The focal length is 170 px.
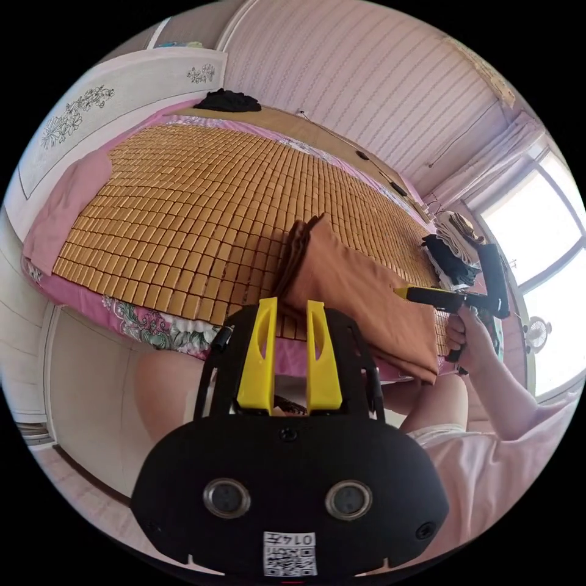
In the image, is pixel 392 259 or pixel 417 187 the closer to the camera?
pixel 392 259

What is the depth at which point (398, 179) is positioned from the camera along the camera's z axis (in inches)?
49.37

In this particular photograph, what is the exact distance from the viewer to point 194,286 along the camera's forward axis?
0.917 ft

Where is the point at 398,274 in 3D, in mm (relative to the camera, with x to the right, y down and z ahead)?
(379, -86, 549)

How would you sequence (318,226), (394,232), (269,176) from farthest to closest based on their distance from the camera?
(394,232), (269,176), (318,226)

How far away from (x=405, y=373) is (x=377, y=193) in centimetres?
92.7

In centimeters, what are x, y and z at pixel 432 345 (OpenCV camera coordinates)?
(46.2, 15.4, 44.8)

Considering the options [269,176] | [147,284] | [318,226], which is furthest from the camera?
[269,176]

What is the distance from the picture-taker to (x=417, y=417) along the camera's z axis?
1.132ft

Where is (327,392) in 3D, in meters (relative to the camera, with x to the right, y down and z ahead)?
(0.014, 0.039, 0.065)

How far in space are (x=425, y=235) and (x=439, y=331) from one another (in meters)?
0.715

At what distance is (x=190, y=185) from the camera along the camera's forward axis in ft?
1.175

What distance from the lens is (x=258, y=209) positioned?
410 millimetres

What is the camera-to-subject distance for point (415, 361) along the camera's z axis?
36.0cm

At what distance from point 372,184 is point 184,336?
118.6 centimetres

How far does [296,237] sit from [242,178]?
31.7 cm

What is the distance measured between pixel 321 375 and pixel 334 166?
1019mm

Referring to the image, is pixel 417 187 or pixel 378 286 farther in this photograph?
pixel 417 187

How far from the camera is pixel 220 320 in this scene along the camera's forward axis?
277 mm

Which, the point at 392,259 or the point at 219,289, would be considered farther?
the point at 392,259

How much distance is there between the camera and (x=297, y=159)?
2.036 feet

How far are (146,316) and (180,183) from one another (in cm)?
37.2

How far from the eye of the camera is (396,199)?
3.043 ft
